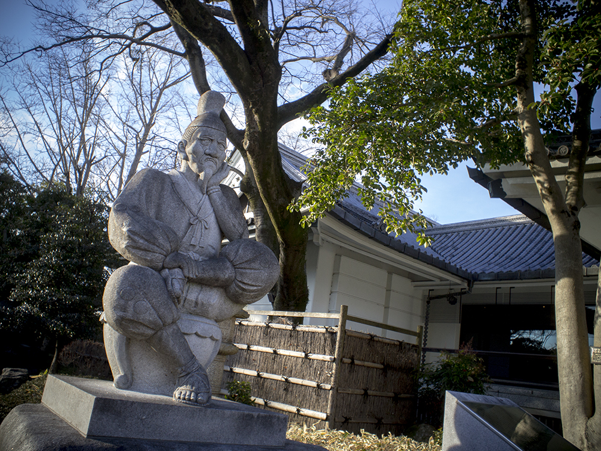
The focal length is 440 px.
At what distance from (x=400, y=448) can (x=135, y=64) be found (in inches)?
397

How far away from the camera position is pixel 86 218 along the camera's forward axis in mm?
12180

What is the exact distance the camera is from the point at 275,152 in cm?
750

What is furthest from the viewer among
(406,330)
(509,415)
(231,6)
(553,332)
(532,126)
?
(553,332)

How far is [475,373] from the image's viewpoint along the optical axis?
7.28 meters

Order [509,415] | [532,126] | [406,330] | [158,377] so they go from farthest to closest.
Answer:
[406,330], [532,126], [509,415], [158,377]

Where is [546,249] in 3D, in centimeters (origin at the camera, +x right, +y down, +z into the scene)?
(622, 62, 1122)

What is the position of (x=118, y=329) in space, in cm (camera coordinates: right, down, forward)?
(-101, 58, 247)

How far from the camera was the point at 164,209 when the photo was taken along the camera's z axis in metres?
2.86

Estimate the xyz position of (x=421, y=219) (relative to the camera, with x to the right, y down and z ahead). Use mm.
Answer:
(1656, -78, 6055)

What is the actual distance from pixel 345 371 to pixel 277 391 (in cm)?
123

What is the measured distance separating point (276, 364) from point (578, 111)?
5.73m

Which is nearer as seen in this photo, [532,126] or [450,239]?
[532,126]

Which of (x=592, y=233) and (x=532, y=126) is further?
(x=592, y=233)

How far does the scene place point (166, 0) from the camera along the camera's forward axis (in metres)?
6.10

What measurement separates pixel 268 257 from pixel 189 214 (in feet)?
1.95

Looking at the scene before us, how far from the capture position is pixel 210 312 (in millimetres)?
2754

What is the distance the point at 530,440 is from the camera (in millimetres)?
3348

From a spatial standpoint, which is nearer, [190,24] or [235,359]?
[190,24]

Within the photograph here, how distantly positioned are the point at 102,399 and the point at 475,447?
110 inches

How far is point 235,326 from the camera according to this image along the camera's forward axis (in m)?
8.24

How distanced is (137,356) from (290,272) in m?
5.64

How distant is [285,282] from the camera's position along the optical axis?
827 centimetres
